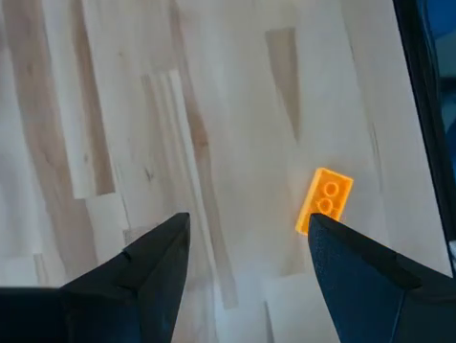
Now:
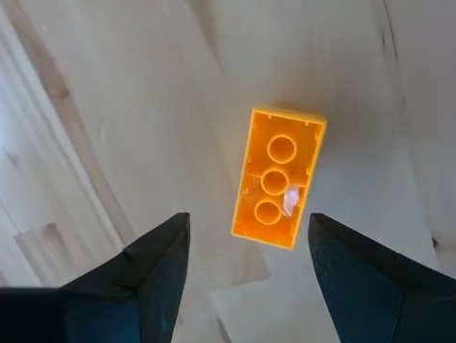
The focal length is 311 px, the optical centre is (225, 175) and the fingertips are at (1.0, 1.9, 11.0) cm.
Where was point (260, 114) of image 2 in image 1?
[323, 170]
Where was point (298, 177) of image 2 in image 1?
[336, 205]
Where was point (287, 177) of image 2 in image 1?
[331, 203]
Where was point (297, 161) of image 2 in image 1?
[337, 196]
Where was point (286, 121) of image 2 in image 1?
[335, 176]
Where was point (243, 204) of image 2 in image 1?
[308, 214]
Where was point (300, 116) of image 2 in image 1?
[341, 175]
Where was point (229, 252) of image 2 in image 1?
[285, 247]
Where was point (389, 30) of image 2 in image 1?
[375, 140]
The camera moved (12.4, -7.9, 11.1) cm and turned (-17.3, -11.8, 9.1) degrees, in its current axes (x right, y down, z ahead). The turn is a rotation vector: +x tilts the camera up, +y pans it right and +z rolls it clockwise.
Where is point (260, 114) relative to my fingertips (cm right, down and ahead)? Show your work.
Same point in image 1: (323, 170)
Lens distortion: small
Corrected for the turn = (323, 170) rotated by (17.3, 11.8, -9.1) degrees = (398, 43)
Disparity in x = 398 - 260 = 138 px
Pixels from centre = 398 - 225 = 173 px
Depth = (focal length × move right - pixels from centre × move ahead) / disparity = (311 × 12.4 - 173 × 11.1) / 138 = (3856.4 - 1920.3) / 138 = 1936.1 / 138 = 14.0 cm
Right of the camera = (x - centre x) × depth / focal length = (260 - 225) × 14.0 / 311 = 1.6 cm
Down from the camera = (y - centre y) × depth / focal length = (114 - 175) × 14.0 / 311 = -2.7 cm
Offset = (right, down, depth) - fingertips = (1.6, -2.7, 14.0) - (1.0, 1.9, 11.0) = (0.6, -4.6, 3.0) cm
Is that point where the fingertips would close? no
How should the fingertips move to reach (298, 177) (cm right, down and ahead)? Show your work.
Same point in image 1: (336, 205)
Lens distortion: small
Corrected for the turn = (336, 205) rotated by (17.3, 11.8, -9.1) degrees = (416, 82)
Disparity in x = 416 - 298 = 118 px
Pixels from centre = 416 - 225 = 191 px
Depth = (focal length × move right - pixels from centre × move ahead) / disparity = (311 × 12.4 - 191 × 11.1) / 118 = (3856.4 - 2120.1) / 118 = 1736.3 / 118 = 14.7 cm
Right of the camera = (x - centre x) × depth / focal length = (298 - 225) × 14.7 / 311 = 3.5 cm
Down from the camera = (y - centre y) × depth / focal length = (177 - 175) × 14.7 / 311 = 0.1 cm
Offset = (right, down, depth) - fingertips = (3.5, 0.1, 14.7) - (1.0, 1.9, 11.0) = (2.5, -1.8, 3.7) cm
Is that point where the fingertips would close? no
